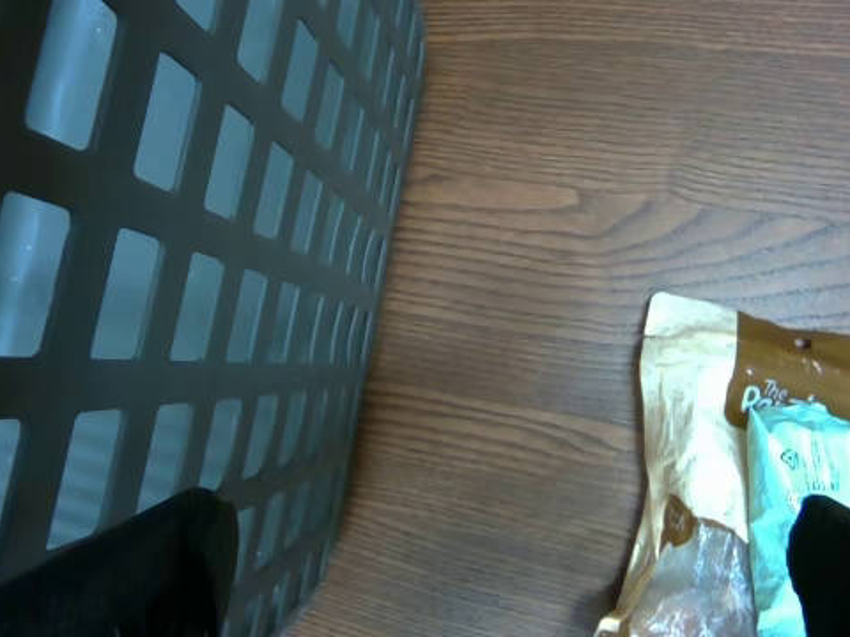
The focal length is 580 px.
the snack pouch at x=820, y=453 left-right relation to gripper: right
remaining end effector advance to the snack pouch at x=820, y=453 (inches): 4.9
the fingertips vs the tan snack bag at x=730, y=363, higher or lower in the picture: lower
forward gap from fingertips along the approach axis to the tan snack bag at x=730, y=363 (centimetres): 16.5
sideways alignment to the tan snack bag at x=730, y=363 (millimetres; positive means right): +109
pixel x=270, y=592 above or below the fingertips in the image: below
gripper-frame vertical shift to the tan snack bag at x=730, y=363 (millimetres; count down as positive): +66
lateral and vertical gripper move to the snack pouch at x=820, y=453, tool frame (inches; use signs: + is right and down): (+5.4, +3.5)
